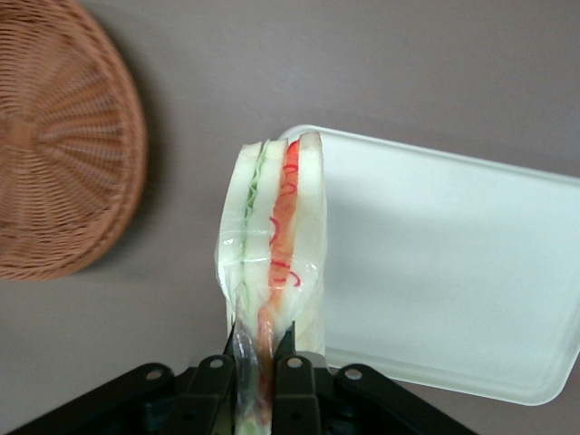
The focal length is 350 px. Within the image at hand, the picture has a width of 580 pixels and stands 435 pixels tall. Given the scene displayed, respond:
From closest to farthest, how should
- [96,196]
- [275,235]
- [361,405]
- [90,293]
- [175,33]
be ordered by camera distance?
1. [361,405]
2. [275,235]
3. [175,33]
4. [96,196]
5. [90,293]

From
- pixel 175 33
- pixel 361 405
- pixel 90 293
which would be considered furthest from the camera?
pixel 90 293

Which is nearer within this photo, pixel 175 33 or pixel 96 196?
pixel 175 33

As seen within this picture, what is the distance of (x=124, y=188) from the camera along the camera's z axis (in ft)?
1.090

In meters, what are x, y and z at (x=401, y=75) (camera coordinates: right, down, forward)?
(0.107, -0.143, 0.342)

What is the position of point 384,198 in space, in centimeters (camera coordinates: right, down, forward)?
(9.7, -2.5, 36.9)

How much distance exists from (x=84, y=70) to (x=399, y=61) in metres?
0.309

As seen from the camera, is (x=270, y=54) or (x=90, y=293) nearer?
(x=270, y=54)

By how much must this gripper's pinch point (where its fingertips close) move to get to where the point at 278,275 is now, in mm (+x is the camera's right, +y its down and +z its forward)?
(7, -32, -24)

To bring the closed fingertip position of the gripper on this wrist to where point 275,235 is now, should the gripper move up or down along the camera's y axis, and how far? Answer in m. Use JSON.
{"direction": "up", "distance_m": 0.047}

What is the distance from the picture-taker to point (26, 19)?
1.106 ft

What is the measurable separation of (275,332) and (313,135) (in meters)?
0.107

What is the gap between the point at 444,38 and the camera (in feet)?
1.091

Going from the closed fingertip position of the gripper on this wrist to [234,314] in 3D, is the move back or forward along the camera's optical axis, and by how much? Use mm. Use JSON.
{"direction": "back", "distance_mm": 27}

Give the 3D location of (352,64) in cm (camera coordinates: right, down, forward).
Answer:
(5.9, -15.4, 34.3)

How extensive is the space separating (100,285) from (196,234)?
13.7 cm

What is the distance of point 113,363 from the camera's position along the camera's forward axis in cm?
43.7

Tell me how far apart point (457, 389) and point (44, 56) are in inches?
22.68

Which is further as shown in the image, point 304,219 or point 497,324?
point 497,324

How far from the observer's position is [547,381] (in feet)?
1.342

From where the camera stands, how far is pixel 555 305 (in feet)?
1.269

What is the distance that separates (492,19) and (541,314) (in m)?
0.312

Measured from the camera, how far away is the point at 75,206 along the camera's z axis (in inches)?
14.96

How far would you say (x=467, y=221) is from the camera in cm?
37.0

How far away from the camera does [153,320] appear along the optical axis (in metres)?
0.420

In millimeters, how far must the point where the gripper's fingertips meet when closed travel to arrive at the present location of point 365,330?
270

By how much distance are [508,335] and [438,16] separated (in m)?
0.348
